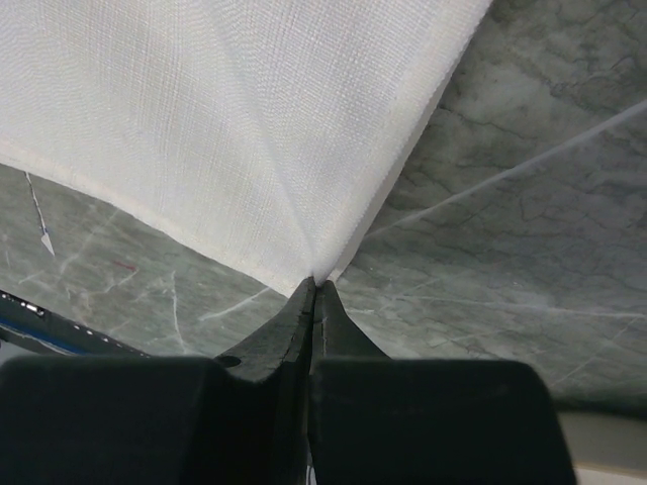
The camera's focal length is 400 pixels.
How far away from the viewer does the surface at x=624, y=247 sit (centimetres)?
12.7 cm
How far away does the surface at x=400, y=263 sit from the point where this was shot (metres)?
0.162 m
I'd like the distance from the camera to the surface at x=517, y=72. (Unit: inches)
3.9 in
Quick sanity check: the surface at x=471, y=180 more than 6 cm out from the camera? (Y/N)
Y
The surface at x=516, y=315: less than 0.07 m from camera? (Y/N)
N
